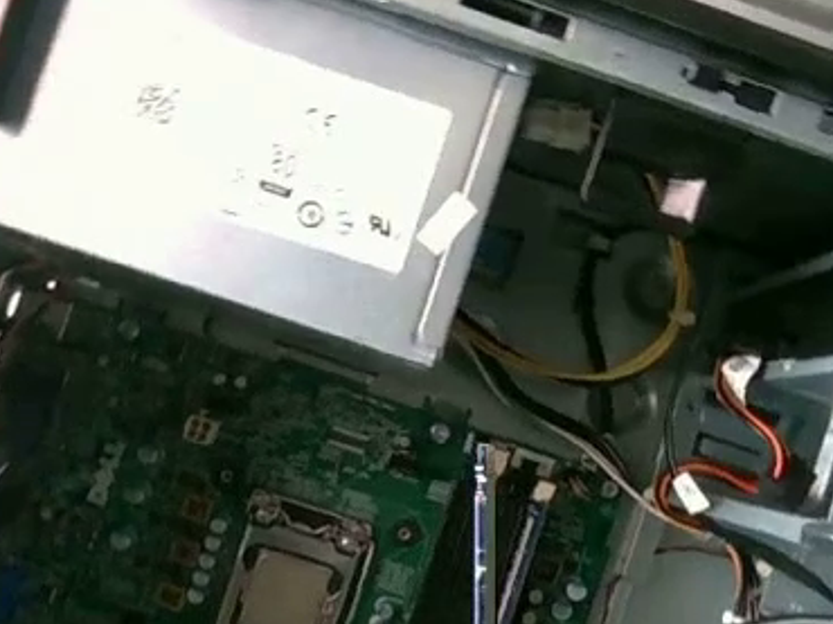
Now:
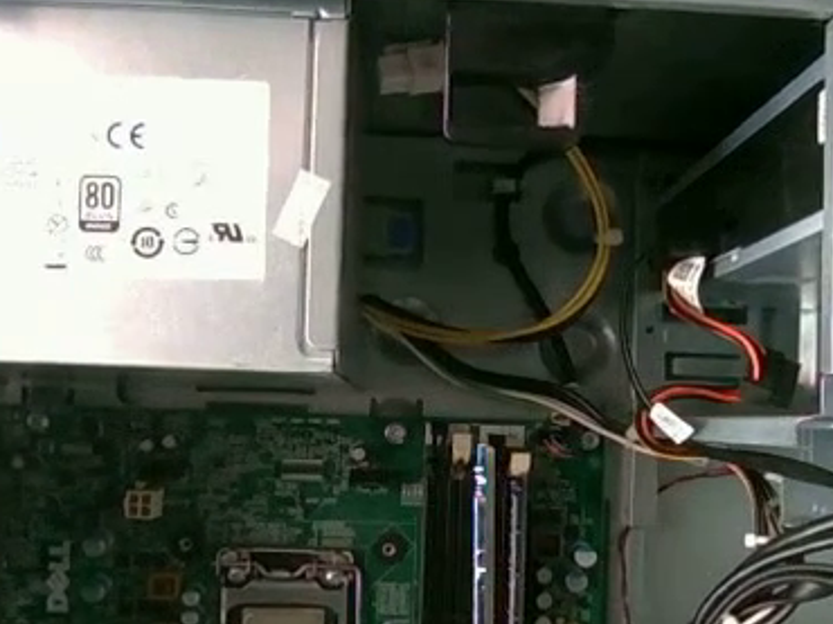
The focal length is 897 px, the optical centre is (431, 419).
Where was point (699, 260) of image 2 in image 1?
[754, 359]
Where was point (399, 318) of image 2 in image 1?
[474, 332]
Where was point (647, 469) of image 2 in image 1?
[651, 530]
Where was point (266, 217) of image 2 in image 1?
[416, 222]
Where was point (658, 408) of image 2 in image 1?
[683, 477]
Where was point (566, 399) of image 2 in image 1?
[600, 447]
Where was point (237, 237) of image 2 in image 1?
[386, 232]
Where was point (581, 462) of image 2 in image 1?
[596, 507]
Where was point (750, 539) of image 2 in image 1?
[727, 617]
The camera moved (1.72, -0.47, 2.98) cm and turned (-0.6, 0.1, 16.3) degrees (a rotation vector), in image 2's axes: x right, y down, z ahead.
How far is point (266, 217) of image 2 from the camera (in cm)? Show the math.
Match in image 1: (416, 222)
Lens distortion: small
Corrected for the turn = (416, 222) rotated by (0.6, -0.1, -16.3) degrees = (358, 225)
Parallax in x = 358 - 266 = 92 px
Pixels from centre = 358 - 431 = -73 px
Depth = (focal length * move right - pixels from centre * move ahead) / parallax = (897 * 1.72 - (-73) * 2.98) / 92 = (1542.84 - (-217.54)) / 92 = 1760.38 / 92 = 19.1 cm
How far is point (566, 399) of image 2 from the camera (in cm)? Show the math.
Match in image 1: (600, 447)
Lens distortion: small
Corrected for the turn = (600, 447) rotated by (0.6, -0.1, -16.3) degrees = (598, 389)
Parallax in x = 598 - 566 = 32 px
Pixels from centre = 598 - 431 = 167 px
Depth = (focal length * move right - pixels from centre * move ahead) / parallax = (897 * 1.72 - 167 * 2.98) / 32 = (1542.84 - 497.66) / 32 = 1045.18 / 32 = 32.7 cm
